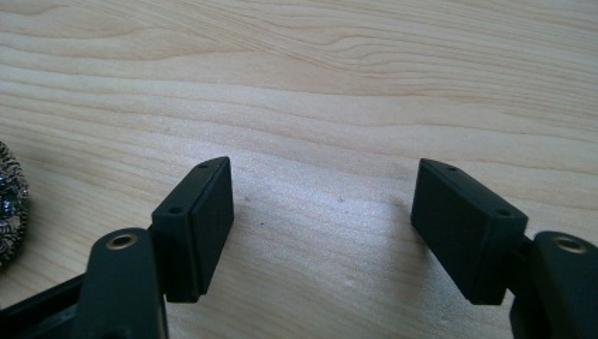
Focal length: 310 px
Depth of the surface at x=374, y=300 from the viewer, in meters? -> Around 0.094 meters.
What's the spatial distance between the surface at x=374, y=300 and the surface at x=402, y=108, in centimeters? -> About 7.9 centimeters apart.
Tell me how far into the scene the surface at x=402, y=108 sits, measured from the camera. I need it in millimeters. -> Depth: 131 millimeters.
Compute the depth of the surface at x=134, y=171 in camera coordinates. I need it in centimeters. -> Close to 11.5 centimeters.
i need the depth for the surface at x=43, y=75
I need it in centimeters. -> About 13.7 centimeters from the camera.
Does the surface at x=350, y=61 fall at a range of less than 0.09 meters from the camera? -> no
